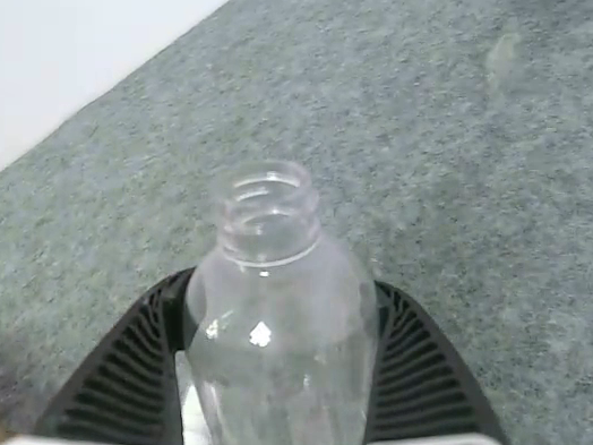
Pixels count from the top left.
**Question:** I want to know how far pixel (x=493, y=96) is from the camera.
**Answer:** about 13.6 inches

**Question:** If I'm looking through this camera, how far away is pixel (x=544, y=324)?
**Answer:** about 9.8 inches

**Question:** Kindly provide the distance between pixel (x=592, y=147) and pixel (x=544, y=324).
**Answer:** about 4.6 inches

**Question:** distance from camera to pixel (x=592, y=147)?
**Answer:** about 11.7 inches

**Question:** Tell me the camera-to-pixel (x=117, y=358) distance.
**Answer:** about 3.9 inches

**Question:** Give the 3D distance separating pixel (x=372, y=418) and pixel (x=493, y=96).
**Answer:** about 12.1 inches

